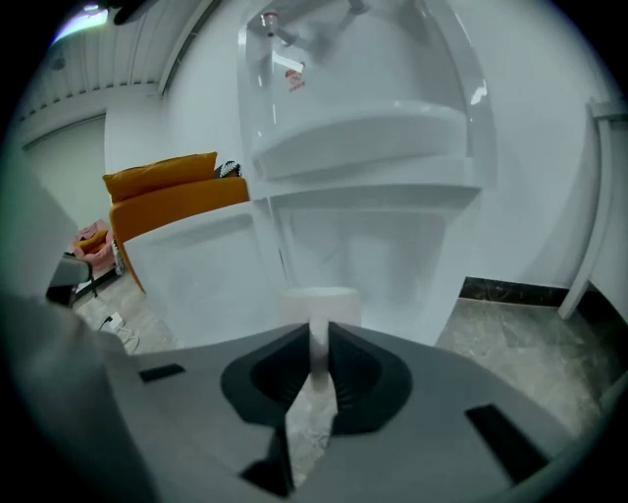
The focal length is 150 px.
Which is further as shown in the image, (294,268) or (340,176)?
(294,268)

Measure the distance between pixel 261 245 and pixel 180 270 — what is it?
173 mm

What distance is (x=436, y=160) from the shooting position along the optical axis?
81 mm

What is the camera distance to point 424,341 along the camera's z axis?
192mm

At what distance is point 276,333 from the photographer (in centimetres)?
8.7

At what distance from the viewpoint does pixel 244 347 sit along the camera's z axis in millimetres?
63

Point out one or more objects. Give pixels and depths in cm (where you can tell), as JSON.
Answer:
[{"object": "white paper cup", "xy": [319, 303], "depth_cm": 11.8}, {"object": "water dispenser", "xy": [363, 147]}]

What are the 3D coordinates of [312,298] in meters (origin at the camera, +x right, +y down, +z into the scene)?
(-0.004, 0.040, 0.118)

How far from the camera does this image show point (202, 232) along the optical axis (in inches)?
8.84

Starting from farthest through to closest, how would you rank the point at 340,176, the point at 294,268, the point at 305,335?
the point at 294,268, the point at 340,176, the point at 305,335

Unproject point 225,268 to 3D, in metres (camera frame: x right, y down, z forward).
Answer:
(-0.182, 0.037, 0.263)

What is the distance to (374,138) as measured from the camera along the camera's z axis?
0.284ft

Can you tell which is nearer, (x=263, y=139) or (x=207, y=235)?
(x=263, y=139)

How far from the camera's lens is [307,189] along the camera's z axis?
5.92 inches

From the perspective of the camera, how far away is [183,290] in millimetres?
230

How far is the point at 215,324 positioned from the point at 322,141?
1.243 ft

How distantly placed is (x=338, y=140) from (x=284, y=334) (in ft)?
0.469

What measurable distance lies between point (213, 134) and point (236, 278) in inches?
45.04
